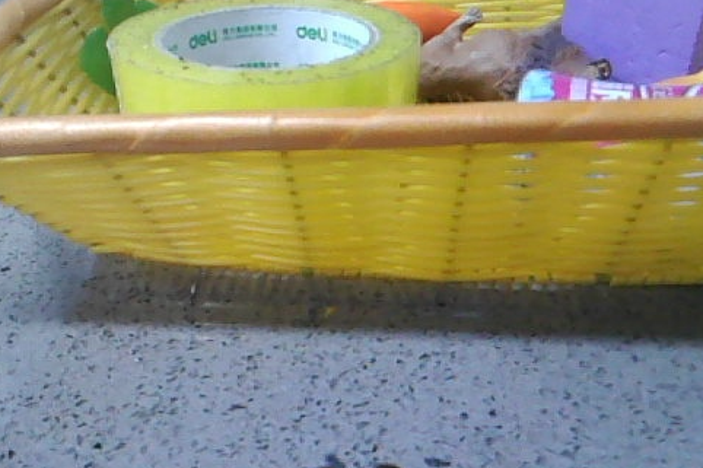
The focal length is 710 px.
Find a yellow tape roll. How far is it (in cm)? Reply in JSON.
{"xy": [264, 50], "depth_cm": 30.2}
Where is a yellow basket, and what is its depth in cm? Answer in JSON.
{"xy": [657, 191], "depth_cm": 17.7}
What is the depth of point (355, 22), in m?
0.28
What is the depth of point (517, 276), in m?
0.22
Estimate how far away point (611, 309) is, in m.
0.22
